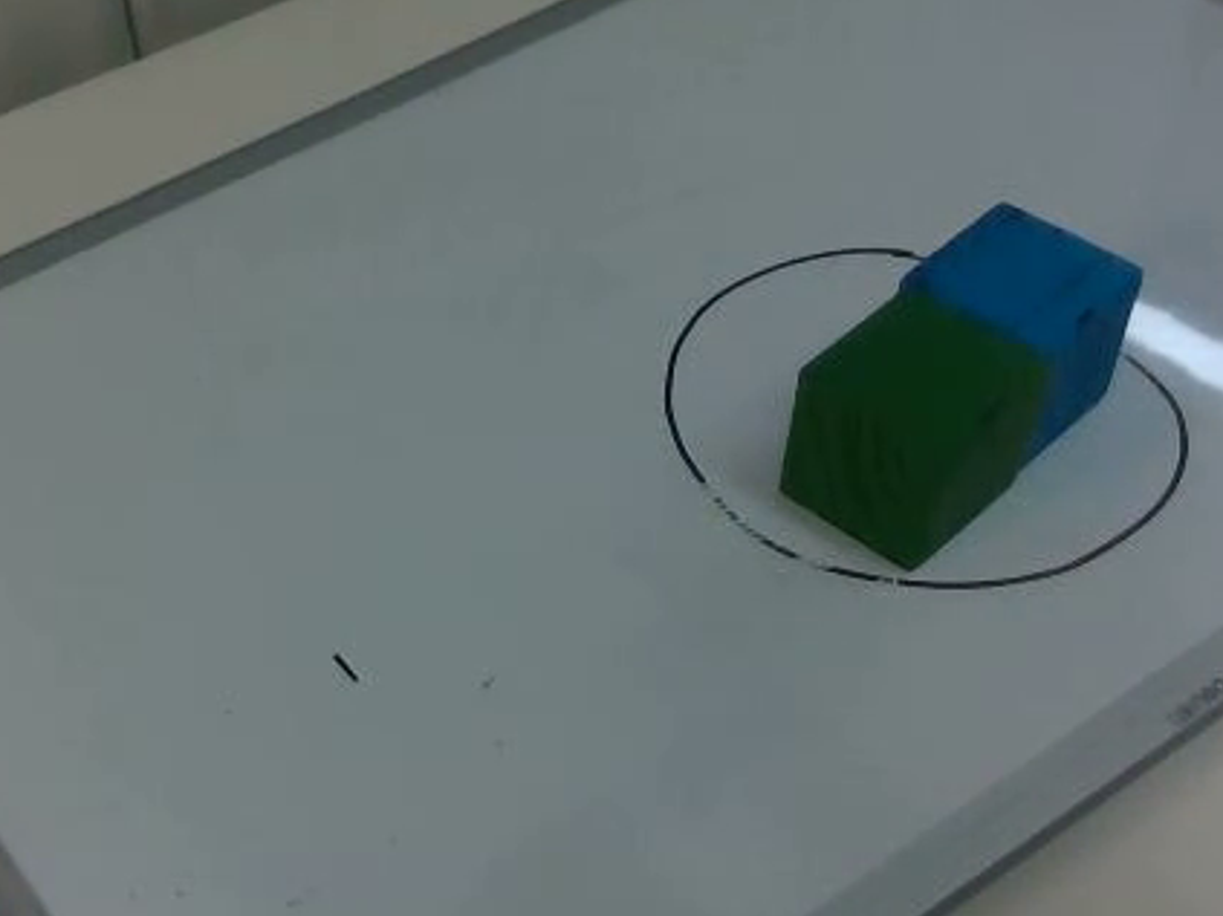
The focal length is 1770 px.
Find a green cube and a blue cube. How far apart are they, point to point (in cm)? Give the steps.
Green cube: at (920, 405), depth ≈ 48.3 cm
Blue cube: at (1024, 275), depth ≈ 51.3 cm
Offset in the image plane ≈ 5.6 cm
Depth offset = 51.3 − 48.3 = 3.0 cm
Straight-line distance = √(offset in the image plane² + depth offset²) = √(5.6² + 3.0²) = 6.4 cm
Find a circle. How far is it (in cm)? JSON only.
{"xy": [1082, 498], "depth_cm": 52.7}
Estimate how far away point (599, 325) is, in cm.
59.5
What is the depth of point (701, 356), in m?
0.58
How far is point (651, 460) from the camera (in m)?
0.55
